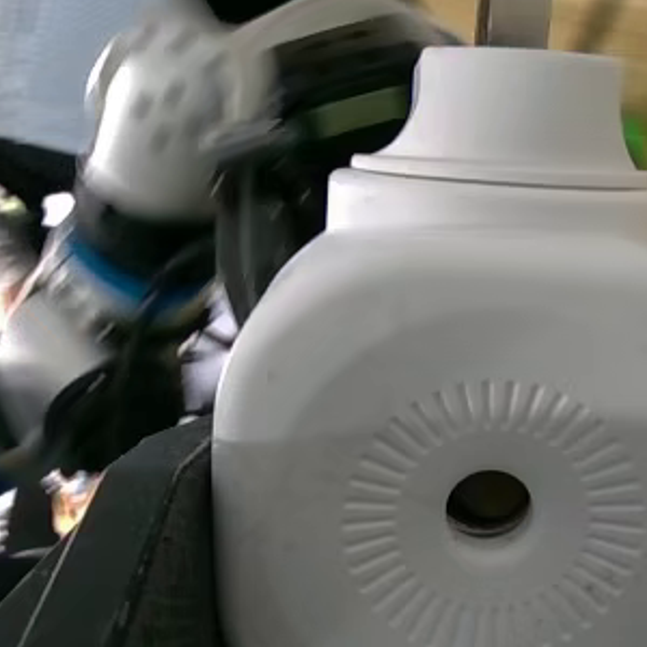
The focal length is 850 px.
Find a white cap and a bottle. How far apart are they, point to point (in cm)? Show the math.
White cap: pixel (503, 115), depth ≈ 8.1 cm
Bottle: pixel (499, 428), depth ≈ 8.0 cm
Difference in the image plane ≈ 3.0 cm
Depth difference = 8.1 - 8.0 = 0.1 cm
Distance = √(difference in the image plane² + depth difference²) = √(3.0² + 0.1²) = 3.0 cm
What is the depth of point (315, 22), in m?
0.20
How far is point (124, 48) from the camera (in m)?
0.28
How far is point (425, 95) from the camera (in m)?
0.08
